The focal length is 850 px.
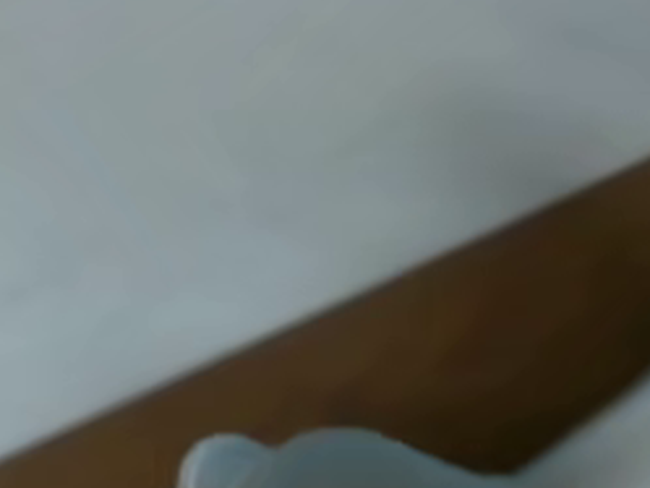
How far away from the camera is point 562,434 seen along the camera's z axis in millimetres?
589

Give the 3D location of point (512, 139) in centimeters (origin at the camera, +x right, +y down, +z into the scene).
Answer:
(14.9, -8.4, 70.3)

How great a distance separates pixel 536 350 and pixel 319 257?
181 mm

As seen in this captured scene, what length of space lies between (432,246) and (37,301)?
329 millimetres

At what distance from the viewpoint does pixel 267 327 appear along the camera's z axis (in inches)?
28.06

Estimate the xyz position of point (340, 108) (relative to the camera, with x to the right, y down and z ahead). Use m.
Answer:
(0.010, -0.098, 0.620)

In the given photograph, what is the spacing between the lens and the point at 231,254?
65.4cm

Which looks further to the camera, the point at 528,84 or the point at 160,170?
the point at 528,84

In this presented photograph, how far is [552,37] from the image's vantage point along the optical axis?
66.0 cm

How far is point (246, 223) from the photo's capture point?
2.112ft

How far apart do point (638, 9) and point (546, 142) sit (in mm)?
121

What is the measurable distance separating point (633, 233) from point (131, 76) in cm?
42.3

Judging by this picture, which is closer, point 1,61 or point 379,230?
point 1,61

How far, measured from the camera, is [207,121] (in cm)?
58.0

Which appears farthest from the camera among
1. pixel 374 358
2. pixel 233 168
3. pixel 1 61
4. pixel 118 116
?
pixel 374 358

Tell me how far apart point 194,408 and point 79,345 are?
0.103 metres

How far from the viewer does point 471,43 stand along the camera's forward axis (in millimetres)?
634

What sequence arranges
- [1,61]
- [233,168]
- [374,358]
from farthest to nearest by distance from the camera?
[374,358]
[233,168]
[1,61]

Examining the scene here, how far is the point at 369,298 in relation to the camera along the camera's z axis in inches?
28.19

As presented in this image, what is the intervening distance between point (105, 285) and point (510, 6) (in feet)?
1.182

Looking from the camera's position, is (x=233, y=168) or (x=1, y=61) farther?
(x=233, y=168)

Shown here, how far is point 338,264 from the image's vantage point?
70.4 centimetres

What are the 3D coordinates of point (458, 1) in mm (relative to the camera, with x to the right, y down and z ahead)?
(92, -171, 608)
